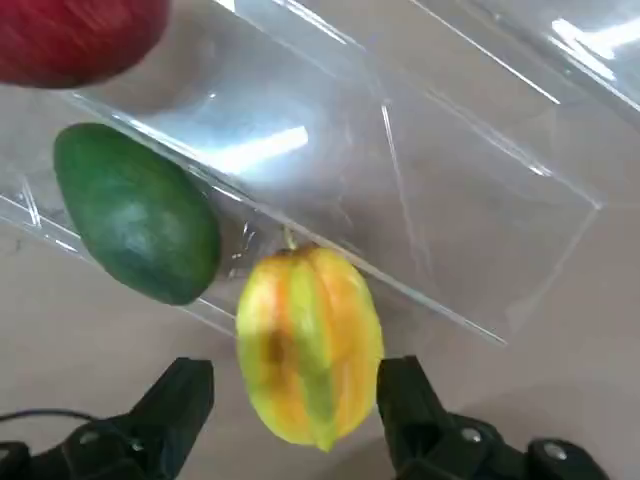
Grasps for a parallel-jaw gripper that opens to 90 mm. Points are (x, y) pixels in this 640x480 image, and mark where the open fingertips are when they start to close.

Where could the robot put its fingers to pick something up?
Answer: [[82, 249], [212, 165]]

